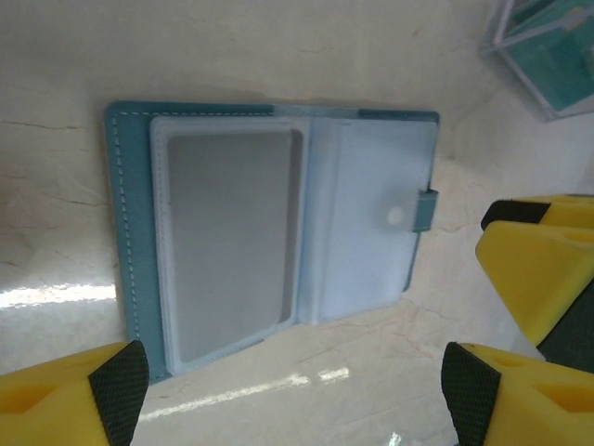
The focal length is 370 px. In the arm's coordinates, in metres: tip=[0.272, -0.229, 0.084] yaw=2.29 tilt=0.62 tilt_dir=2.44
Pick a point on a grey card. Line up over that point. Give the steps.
Grey card: at (233, 251)
Going straight down, the gripper lands at: (210, 279)
Offset right in the picture ≈ 0.011 m
Offset up in the picture ≈ 0.008 m
Picture right, in the arm's axes = (cos(yaw), sin(yaw)) = (cos(2.29), sin(2.29)) = (-0.659, 0.752)
Picture up, in the arm's axes = (-sin(yaw), cos(yaw)) = (-0.752, -0.659)
Move = offset right · picture right + offset up · picture up = 0.011 · (-0.659, 0.752) + 0.008 · (-0.752, -0.659) = (-0.013, 0.003) m
Target = tip + move = (0.272, -0.229) + (-0.013, 0.003) = (0.259, -0.226) m
Length of the move = √((-0.013)² + 0.003²) = 0.013 m
Lined up to begin with (within 0.02 m)? 0.013 < 0.02, so yes
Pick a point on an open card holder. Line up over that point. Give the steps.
Open card holder: at (372, 232)
Going straight down, the gripper lands at: (210, 279)
Offset right in the picture ≈ 0.082 m
Offset up in the picture ≈ 0.000 m
Picture right, in the arm's axes = (cos(yaw), sin(yaw)) = (cos(2.29), sin(2.29)) = (-0.659, 0.752)
Picture up, in the arm's axes = (-sin(yaw), cos(yaw)) = (-0.752, -0.659)
Move = offset right · picture right + offset up · picture up = 0.082 · (-0.659, 0.752) + 0.000 · (-0.752, -0.659) = (-0.054, 0.062) m
Target = tip + move = (0.272, -0.229) + (-0.054, 0.062) = (0.218, -0.167) m
Length of the move = √((-0.054)² + 0.062²) = 0.082 m
Lined up to begin with (within 0.02 m)? 0.082 ≥ 0.02, so no
